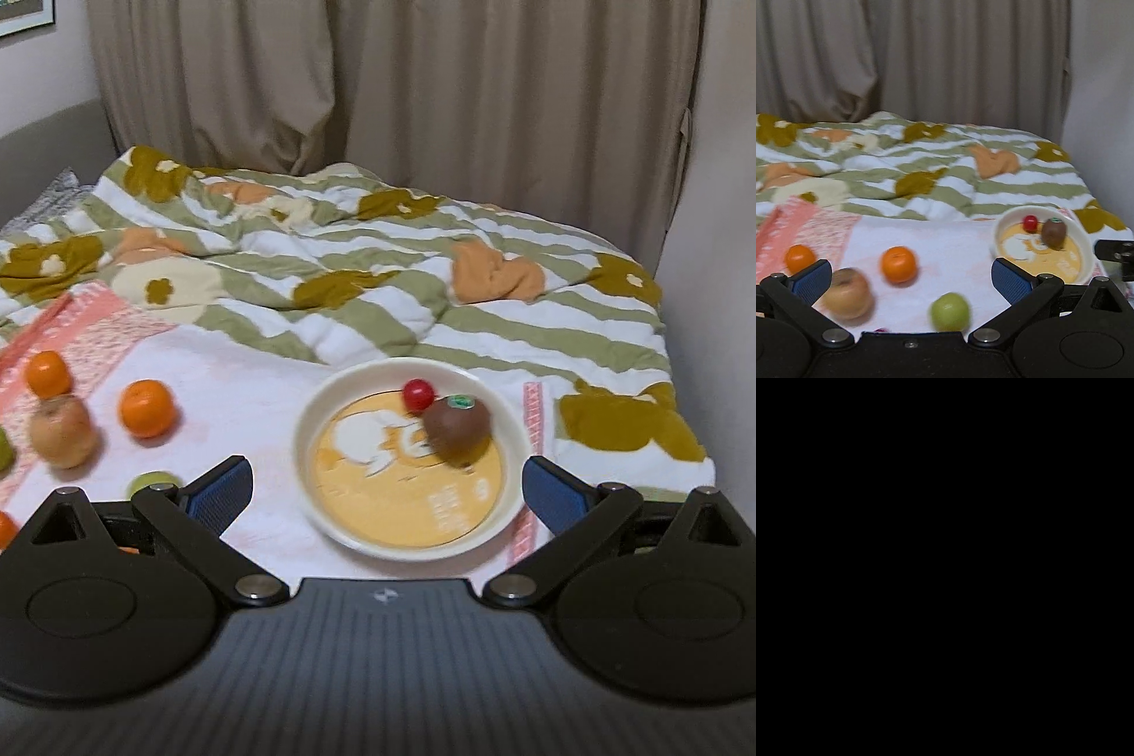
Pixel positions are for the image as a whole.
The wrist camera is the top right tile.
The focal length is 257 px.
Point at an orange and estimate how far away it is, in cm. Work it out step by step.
Pixel: (898, 263)
Edges: (899, 246), (899, 285)
Apparent size = 285 - 246 = 39 px
True size: about 6.0 cm
Depth = focal length * true size / apparent size = 257 * 6.0 / 39 = 39.5 cm
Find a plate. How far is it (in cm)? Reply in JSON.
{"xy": [1083, 239], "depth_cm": 40.2}
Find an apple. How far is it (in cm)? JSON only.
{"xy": [848, 294], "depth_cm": 30.8}
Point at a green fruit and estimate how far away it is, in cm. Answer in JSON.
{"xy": [950, 311], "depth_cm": 29.7}
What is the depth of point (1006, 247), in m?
0.427
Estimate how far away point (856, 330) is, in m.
0.321
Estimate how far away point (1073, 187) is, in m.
0.853
